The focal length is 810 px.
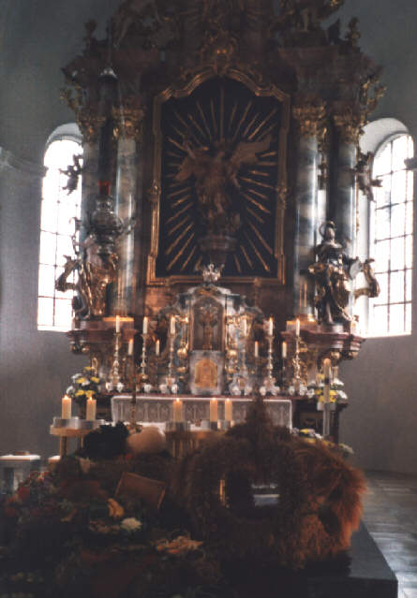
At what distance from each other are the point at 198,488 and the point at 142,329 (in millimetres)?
9676

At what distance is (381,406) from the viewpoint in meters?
14.6

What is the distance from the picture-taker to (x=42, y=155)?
15.4m

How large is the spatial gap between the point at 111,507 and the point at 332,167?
35.6 feet

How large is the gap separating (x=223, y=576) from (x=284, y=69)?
11.8 metres

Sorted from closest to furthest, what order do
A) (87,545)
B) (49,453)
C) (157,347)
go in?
(87,545)
(157,347)
(49,453)

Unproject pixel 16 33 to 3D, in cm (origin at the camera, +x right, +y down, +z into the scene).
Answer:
(-346, -479, 1461)

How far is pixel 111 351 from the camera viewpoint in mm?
12883

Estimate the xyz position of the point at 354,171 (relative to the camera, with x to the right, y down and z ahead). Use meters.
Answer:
(2.39, -2.08, 13.27)

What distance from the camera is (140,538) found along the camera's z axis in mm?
3219

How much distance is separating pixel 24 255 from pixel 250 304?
182 inches

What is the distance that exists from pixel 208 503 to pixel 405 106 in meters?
13.1

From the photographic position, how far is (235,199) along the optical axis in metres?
13.5

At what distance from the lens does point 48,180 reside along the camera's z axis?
16.1 m

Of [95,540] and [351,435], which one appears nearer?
[95,540]

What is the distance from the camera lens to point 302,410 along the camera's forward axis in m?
12.0

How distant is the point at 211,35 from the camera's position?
13.7 m

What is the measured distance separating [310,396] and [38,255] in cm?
625

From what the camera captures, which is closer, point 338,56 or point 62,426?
point 62,426

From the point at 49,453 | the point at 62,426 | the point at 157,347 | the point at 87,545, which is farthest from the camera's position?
the point at 49,453

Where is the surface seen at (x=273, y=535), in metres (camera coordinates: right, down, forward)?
(0.25, 0.91, 3.10)

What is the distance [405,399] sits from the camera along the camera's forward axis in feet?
46.8

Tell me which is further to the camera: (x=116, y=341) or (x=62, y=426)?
(x=116, y=341)
